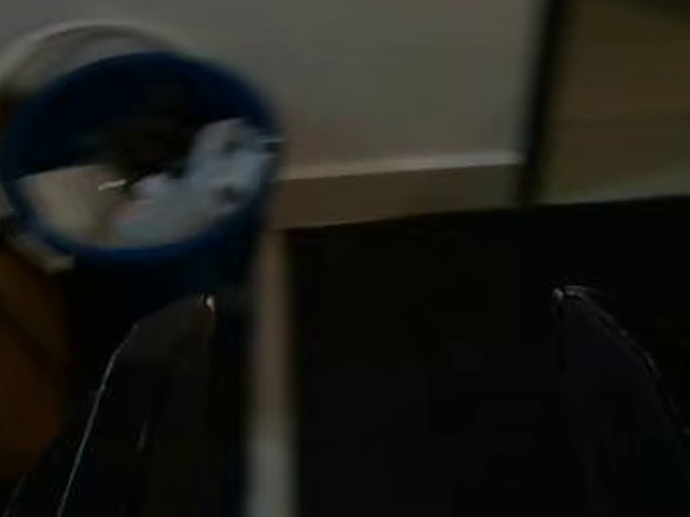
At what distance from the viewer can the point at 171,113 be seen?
86.2 centimetres

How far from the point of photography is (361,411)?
2.940ft

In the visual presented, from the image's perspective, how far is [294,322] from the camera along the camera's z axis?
973 mm

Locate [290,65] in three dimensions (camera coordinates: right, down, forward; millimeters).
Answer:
(-62, -219, 906)

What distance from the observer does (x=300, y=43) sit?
886 mm

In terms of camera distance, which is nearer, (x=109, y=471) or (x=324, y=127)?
(x=109, y=471)

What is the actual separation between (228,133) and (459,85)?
0.287m

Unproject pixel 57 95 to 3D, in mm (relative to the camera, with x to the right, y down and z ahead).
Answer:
(-305, -172, 840)

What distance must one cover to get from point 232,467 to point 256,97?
38.8cm

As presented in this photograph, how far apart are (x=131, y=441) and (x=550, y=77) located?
91.5 cm

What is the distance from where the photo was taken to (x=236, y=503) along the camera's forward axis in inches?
33.10

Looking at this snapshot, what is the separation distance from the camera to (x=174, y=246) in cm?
74.2

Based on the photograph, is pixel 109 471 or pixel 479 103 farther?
pixel 479 103

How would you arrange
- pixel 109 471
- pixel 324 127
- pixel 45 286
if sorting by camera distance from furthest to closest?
1. pixel 324 127
2. pixel 45 286
3. pixel 109 471

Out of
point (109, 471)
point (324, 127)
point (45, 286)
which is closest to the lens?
point (109, 471)

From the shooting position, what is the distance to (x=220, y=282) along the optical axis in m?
0.853

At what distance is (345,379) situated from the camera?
92.1 centimetres

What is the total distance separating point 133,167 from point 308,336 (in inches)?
11.07

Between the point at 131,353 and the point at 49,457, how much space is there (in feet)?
0.048

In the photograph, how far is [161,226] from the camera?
79.0cm

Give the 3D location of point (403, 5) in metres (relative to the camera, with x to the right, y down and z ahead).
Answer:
(0.061, -0.271, 0.855)

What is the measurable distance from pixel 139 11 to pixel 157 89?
85 mm
